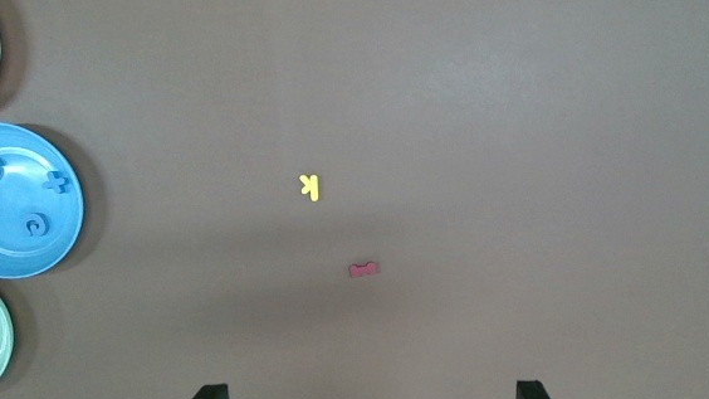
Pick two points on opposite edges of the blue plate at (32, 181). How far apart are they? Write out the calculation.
Physical size ≈ 17.1 cm
Edge pixels: (42, 137), (42, 272)
Size in the image = 272 − 137 = 135 px
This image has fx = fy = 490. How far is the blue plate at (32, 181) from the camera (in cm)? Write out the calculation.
Depth = focal length × physical size ÷ size in the image = 490 × 17.1 ÷ 135 = 62.1 cm
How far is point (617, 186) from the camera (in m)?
0.638
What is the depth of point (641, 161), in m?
0.634
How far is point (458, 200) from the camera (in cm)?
63.9
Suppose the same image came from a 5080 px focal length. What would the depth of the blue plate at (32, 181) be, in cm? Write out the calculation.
Depth = focal length × physical size ÷ size in the image = 5080 × 17.1 ÷ 135 = 643.5 cm
